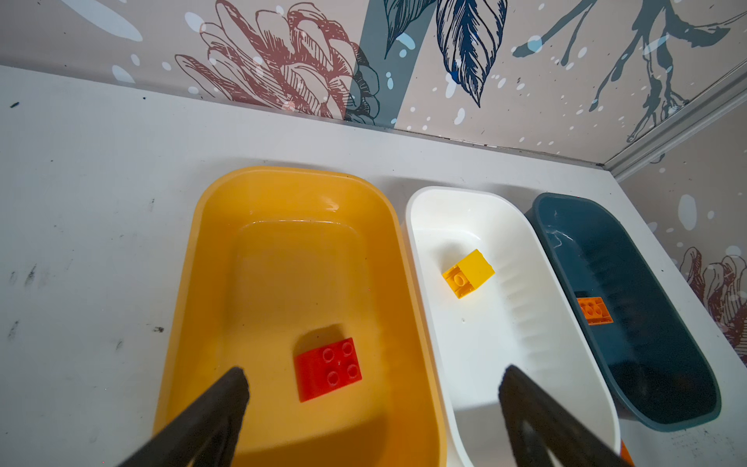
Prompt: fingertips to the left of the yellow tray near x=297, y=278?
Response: no

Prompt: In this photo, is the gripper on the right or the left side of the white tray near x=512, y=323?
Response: left

